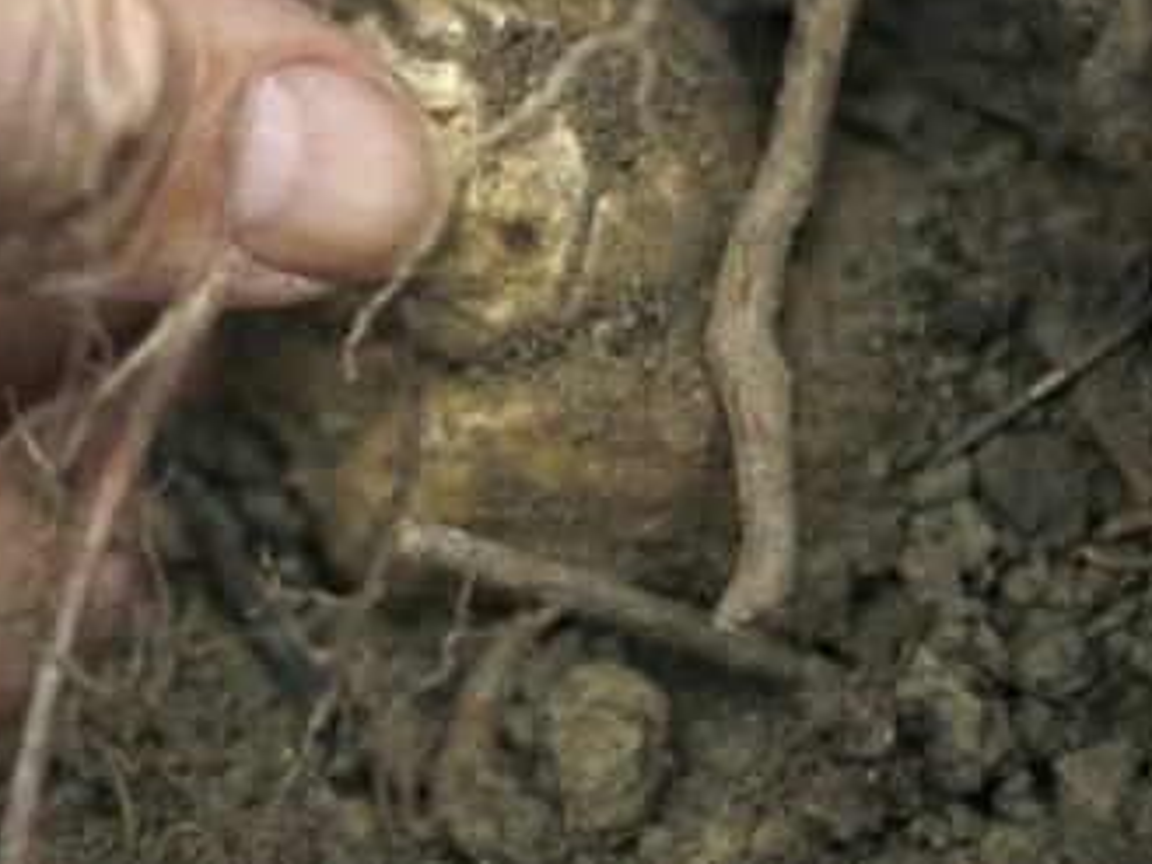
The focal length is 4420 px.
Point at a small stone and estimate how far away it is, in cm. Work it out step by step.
Pixel: (607, 750)
Edges: (604, 662), (607, 841)
Size in the image = √((607 − 604)² + (841 − 662)²) = 179 px
True size ≈ 1.3 cm
Distance = focal length × true size ÷ size in the image = 4420 × 1.3 ÷ 179 = 32.1 cm
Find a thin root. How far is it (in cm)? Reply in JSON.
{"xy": [807, 124], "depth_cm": 32.4}
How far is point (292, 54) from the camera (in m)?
0.311
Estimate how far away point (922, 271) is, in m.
0.331
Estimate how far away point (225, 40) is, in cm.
30.7
